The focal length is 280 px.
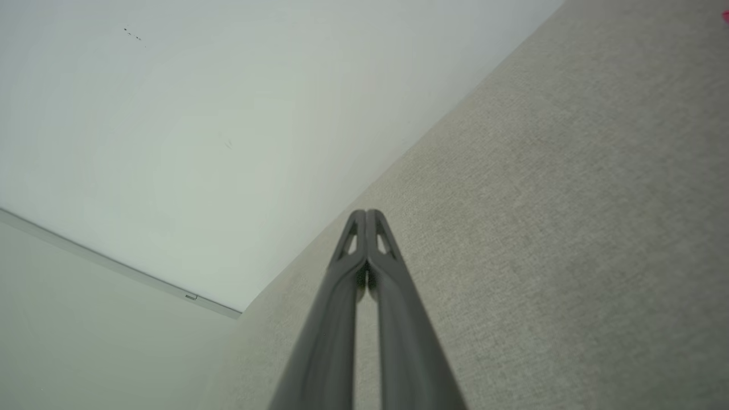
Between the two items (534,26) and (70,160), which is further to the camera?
(70,160)

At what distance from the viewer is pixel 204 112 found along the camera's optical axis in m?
0.61

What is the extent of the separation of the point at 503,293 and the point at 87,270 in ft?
3.99

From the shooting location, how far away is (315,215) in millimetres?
764

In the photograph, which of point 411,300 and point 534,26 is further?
point 534,26

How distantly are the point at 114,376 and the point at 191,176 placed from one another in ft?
2.11

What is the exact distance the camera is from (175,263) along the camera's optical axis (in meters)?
0.89

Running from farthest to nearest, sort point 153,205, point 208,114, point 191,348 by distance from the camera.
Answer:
point 191,348 > point 153,205 > point 208,114

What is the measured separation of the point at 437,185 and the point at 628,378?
0.698ft

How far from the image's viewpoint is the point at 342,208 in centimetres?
74.7

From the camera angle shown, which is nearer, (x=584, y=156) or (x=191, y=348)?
(x=584, y=156)

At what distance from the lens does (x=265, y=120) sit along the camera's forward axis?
620 millimetres

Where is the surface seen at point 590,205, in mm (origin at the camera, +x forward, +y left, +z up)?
(163, -137, -3)

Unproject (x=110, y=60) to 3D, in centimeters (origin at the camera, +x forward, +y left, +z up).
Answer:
(55.8, 53.0, 29.6)

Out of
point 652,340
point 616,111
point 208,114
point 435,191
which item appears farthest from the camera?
point 208,114

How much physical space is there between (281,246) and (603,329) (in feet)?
2.62

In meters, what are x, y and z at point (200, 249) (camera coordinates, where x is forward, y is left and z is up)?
(0.850, 0.502, -0.147)

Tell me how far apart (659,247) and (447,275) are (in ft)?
0.41

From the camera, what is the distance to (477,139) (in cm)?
29.4

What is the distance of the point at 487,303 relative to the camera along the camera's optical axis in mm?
181

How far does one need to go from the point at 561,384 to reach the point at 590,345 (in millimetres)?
24

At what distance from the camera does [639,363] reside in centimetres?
11.3

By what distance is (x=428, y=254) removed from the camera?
250mm
